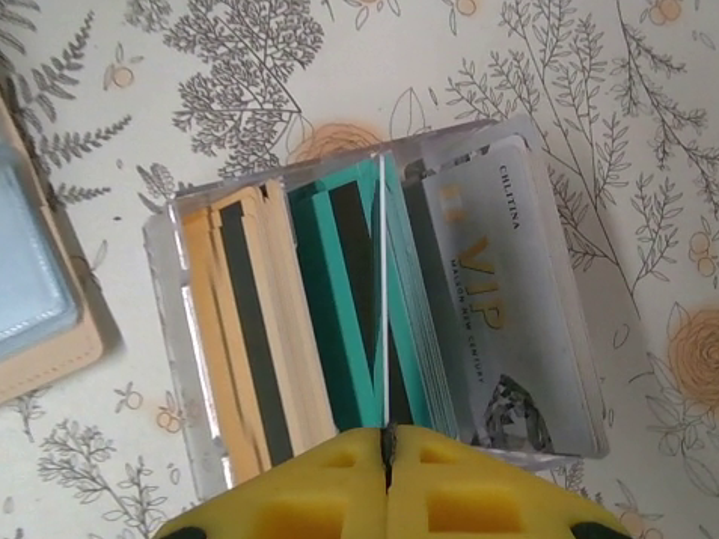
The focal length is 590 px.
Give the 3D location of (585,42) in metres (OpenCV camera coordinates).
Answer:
(0.097, -0.097, 0.243)

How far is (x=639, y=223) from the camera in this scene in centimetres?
24.2

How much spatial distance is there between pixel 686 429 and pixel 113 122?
0.257m

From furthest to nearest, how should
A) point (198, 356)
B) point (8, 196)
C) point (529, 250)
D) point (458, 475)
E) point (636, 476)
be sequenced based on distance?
point (636, 476)
point (8, 196)
point (198, 356)
point (529, 250)
point (458, 475)

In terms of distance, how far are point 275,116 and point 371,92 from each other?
0.040m

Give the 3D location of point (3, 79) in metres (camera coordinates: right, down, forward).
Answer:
(-0.132, -0.071, 0.216)

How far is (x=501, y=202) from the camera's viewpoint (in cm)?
16.3

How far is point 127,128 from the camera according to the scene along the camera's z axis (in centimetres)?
22.0

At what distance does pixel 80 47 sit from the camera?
0.220 m

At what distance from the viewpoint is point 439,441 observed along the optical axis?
0.277 ft

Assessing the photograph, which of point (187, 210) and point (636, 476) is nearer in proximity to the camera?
point (187, 210)

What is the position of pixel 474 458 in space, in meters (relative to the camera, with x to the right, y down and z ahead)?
(0.015, 0.025, 0.080)

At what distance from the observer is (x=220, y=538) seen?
0.063 m

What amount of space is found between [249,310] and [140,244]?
6.4cm

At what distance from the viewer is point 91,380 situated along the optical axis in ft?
0.701

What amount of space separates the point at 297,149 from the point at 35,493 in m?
0.153

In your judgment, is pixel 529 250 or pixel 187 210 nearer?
pixel 529 250

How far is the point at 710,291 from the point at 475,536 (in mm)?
229

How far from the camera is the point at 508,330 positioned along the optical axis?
0.551 feet

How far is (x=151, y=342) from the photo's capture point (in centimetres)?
21.7

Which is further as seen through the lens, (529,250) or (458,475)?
(529,250)

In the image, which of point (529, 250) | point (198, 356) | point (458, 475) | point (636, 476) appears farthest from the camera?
point (636, 476)
